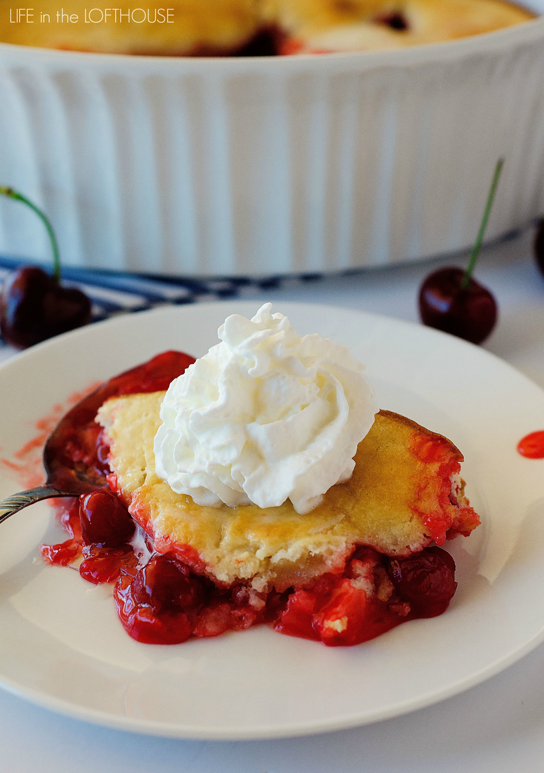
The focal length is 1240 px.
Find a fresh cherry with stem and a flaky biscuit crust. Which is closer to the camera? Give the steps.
Fresh cherry with stem: pixel (461, 291), depth ≈ 49.7 cm
Flaky biscuit crust: pixel (279, 531), depth ≈ 35.3 cm
Comparison: 35.3 < 49.7
Answer: flaky biscuit crust
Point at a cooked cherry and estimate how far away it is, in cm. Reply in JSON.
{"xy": [159, 601], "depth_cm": 34.2}
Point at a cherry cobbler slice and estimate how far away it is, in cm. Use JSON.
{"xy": [254, 544], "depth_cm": 35.3}
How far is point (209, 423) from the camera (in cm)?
35.9
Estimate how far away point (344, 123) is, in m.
0.480
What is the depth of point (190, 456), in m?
0.364
